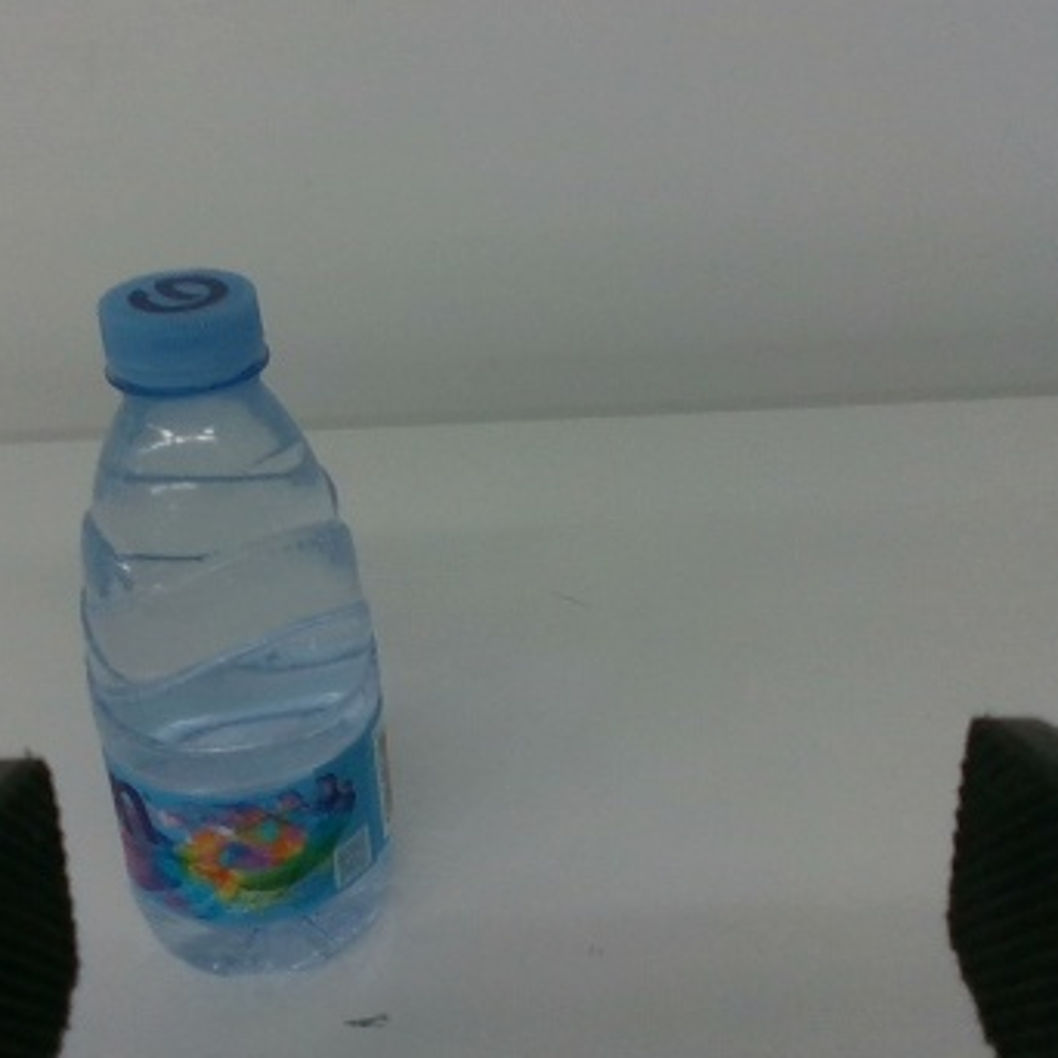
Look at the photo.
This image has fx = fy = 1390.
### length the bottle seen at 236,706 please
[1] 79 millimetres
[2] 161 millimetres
[2]

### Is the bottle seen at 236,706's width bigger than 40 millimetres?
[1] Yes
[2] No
[1]

